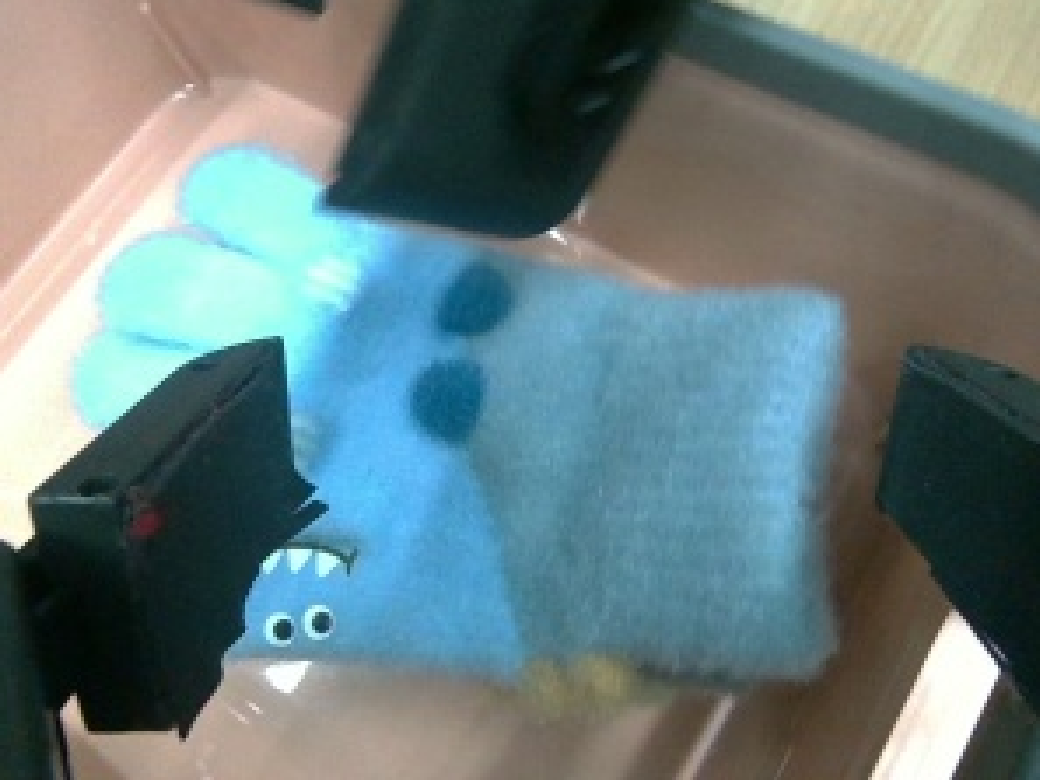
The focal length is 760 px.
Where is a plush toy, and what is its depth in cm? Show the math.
Pixel: (562, 421)
Opposite edges: (429, 668), (494, 253)
Size in the image = √((494 − 429)² + (668 − 253)²) = 420 px
Physical size ≈ 6.9 cm
Depth = focal length × physical size / size in the image = 760 × 6.9 / 420 = 12.5 cm
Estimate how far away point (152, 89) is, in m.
0.241
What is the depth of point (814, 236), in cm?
15.0
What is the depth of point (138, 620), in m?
0.066
